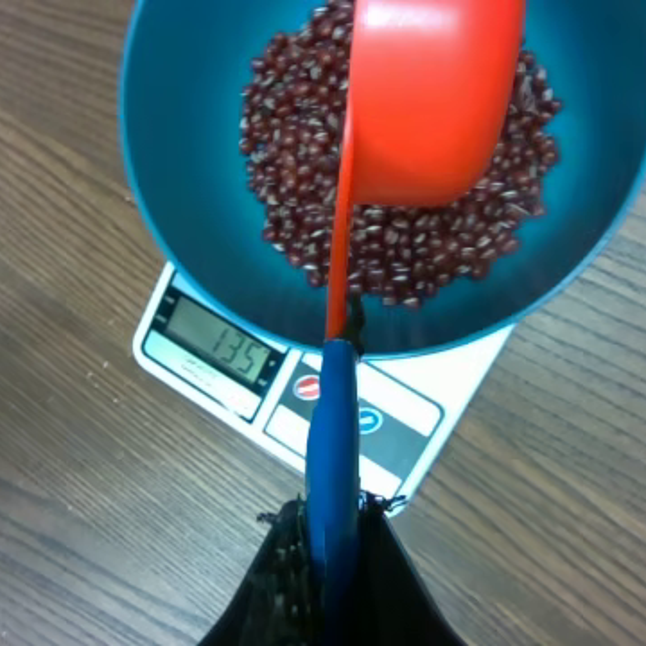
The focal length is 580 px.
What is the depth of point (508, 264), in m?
0.213
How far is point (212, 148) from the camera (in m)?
0.223
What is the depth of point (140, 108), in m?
0.195
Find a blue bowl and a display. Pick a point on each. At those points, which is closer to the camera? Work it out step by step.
Blue bowl: pixel (598, 38), depth ≈ 18.6 cm
Display: pixel (223, 343), depth ≈ 27.4 cm
Comparison: 18.6 < 27.4
Closer: blue bowl
